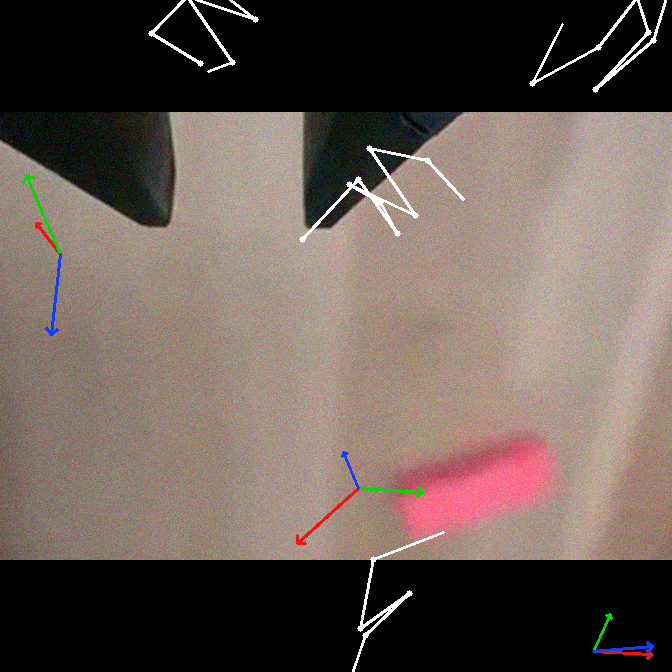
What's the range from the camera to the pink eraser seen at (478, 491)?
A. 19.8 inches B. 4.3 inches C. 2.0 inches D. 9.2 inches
D
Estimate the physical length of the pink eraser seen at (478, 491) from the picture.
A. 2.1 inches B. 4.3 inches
A
